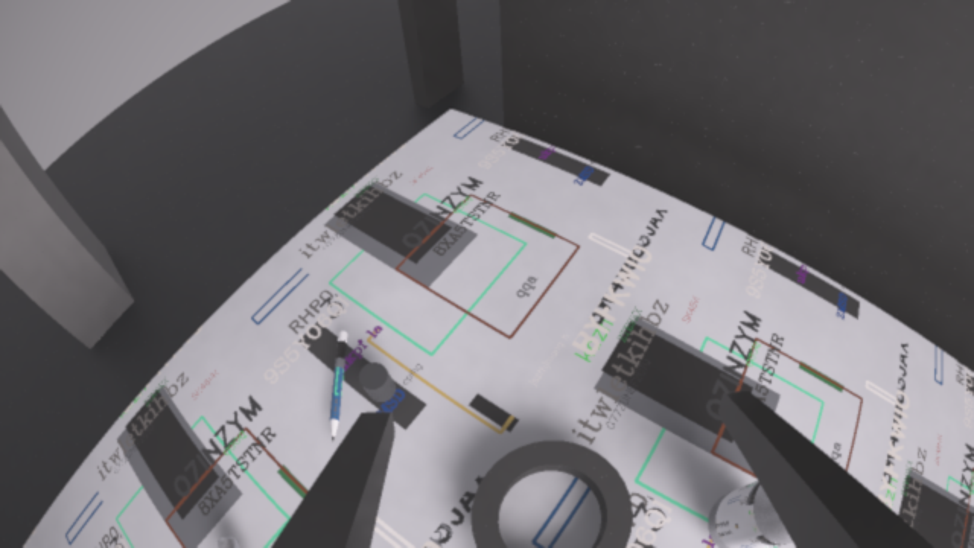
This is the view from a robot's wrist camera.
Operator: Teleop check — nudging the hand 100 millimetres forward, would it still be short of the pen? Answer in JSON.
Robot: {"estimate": true}
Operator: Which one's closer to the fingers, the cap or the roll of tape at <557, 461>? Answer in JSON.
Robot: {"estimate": "roll of tape"}
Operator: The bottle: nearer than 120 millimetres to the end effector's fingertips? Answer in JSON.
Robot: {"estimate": false}
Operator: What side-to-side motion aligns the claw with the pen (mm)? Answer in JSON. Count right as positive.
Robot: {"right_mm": -143}
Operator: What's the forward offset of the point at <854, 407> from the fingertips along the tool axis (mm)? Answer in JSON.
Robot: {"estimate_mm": 174}
